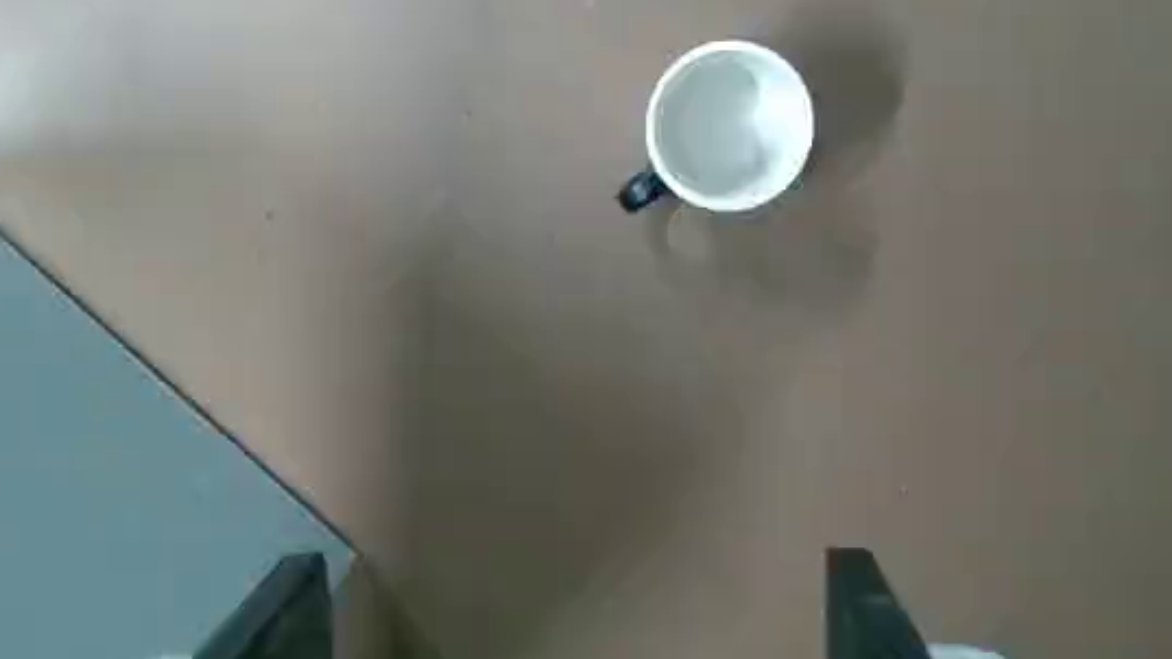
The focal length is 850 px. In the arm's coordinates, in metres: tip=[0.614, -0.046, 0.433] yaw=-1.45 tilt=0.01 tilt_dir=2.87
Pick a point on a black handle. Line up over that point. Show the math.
Black handle: at (644, 188)
Spot straight below the gripper: (622, 267)
Offset right in the picture ≈ 0.015 m
Offset up in the picture ≈ 0.056 m
Picture right, in the arm's axes = (cos(yaw), sin(yaw)) = (cos(-1.45), sin(-1.45)) = (0.121, -0.993)
Picture up, in the arm's axes = (-sin(yaw), cos(yaw)) = (0.993, 0.121)
Move = offset right · picture right + offset up · picture up = 0.015 · (0.121, -0.993) + 0.056 · (0.993, 0.121) = (0.057, -0.008) m
New position = tip + move = (0.614, -0.046) + (0.057, -0.008) = (0.671, -0.054) m
Length of the move = √(0.057² + (-0.008)²) = 0.058 m
Lined up to begin with (within 0.02 m)? 0.058 ≥ 0.02, so no
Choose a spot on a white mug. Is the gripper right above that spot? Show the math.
White mug: at (727, 123)
Spot straight below the gripper: (622, 267)
Offset right in the picture ≈ 0.071 m
Offset up in the picture ≈ 0.095 m
Picture right, in the arm's axes = (cos(yaw), sin(yaw)) = (cos(-1.45), sin(-1.45)) = (0.121, -0.993)
Picture up, in the arm's axes = (-sin(yaw), cos(yaw)) = (0.993, 0.121)
Move = offset right · picture right + offset up · picture up = 0.071 · (0.121, -0.993) + 0.095 · (0.993, 0.121) = (0.103, -0.059) m
New position = tip + move = (0.614, -0.046) + (0.103, -0.059) = (0.717, -0.105) m
Length of the move = √(0.103² + (-0.059)²) = 0.119 m
Lined up (within 0.02 m)? 0.119 ≥ 0.02, so no
